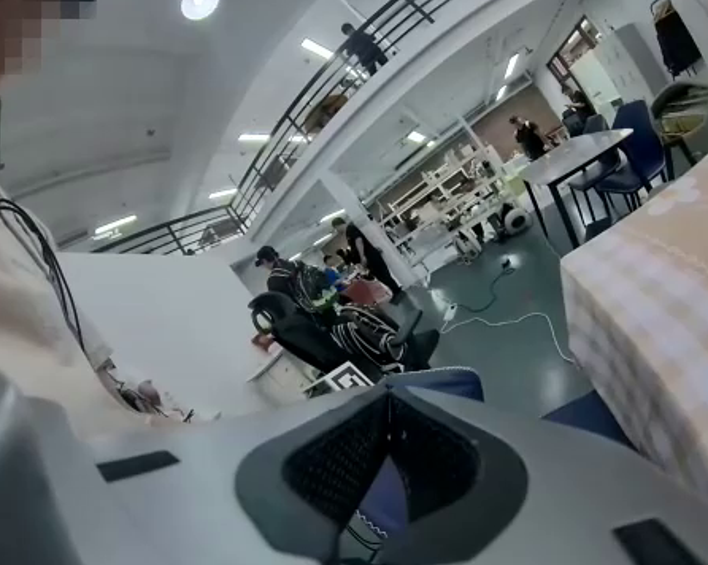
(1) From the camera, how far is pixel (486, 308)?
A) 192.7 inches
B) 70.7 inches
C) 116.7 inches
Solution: B
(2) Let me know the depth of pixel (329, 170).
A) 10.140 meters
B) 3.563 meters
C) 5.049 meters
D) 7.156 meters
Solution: B
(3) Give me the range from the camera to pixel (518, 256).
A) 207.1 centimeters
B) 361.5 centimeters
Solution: A
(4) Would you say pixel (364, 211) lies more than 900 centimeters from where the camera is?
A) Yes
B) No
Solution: B
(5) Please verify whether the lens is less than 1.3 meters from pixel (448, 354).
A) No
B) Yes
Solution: A
